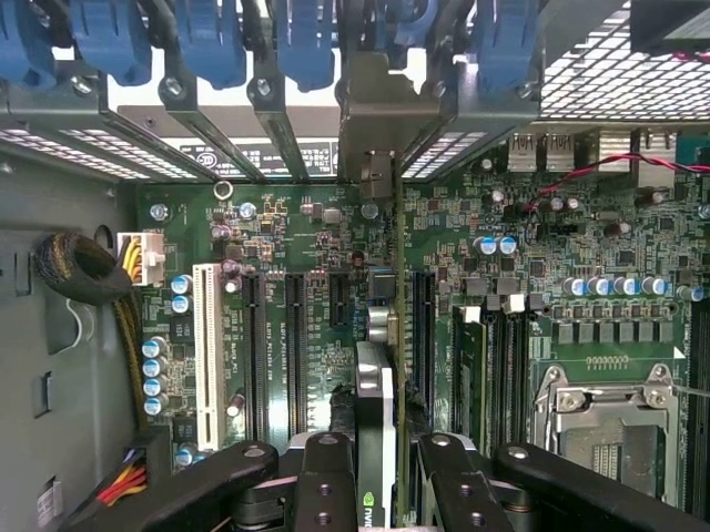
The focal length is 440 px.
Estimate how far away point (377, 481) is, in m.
0.133
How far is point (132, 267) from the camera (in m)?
0.177
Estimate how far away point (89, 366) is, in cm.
17.7
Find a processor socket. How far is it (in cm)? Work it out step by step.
Pixel: (615, 429)
Edges: (533, 435), (678, 435)
Span in pixels = 678 - 533 = 145 px
Actual span: about 7.7 cm
Distance = focal length * actual span / span in pixels = 440 * 7.7 / 145 = 23.4 cm
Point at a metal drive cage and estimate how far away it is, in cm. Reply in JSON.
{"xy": [149, 100], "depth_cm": 10.0}
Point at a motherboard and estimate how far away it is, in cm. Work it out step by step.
Pixel: (548, 320)
Edges: (143, 296), (696, 340)
Span in pixels = sqrt((696 - 143)^2 + (340 - 296)^2) = 555 px
Actual span: about 27.7 cm
Distance = focal length * actual span / span in pixels = 440 * 27.7 / 555 = 22.0 cm
